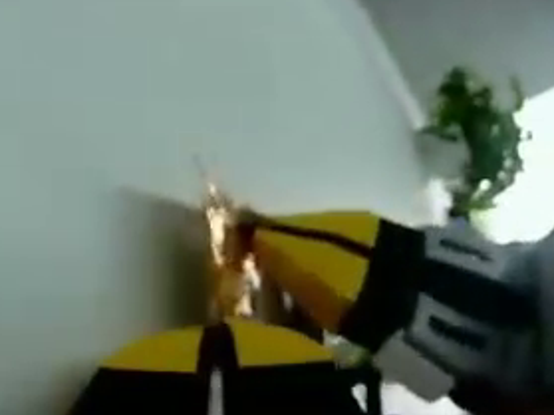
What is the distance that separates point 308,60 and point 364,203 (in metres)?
0.14

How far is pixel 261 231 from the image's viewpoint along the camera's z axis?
0.17 m

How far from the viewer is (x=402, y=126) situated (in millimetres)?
936

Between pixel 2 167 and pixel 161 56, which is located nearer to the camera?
pixel 2 167

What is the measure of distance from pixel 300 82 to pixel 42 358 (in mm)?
291

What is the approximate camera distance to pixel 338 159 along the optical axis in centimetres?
35.4

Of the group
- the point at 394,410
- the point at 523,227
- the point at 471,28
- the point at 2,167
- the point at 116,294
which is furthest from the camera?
the point at 471,28

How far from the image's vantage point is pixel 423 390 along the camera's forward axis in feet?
0.47

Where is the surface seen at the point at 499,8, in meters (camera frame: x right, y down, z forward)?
(1.625, -1.249, 2.415)

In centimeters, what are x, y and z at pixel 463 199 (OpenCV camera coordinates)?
(51.7, -0.2, 108.8)

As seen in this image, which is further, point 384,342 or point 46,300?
point 384,342

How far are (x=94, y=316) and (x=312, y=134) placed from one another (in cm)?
23.9

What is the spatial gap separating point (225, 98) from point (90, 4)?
88 mm

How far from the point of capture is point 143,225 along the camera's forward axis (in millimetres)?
132

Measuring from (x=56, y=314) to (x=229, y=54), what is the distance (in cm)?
17.9

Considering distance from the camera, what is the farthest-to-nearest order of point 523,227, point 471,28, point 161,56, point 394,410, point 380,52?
point 471,28 > point 523,227 > point 380,52 > point 394,410 > point 161,56

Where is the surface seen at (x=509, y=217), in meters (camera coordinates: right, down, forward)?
(1.405, 0.119, 2.271)

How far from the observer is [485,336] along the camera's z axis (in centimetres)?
14.5

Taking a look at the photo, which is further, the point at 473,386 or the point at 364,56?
the point at 364,56

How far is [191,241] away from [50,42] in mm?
85

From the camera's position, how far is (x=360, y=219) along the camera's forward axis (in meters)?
0.18

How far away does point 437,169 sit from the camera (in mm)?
1058

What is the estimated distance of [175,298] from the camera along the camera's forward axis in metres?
0.14
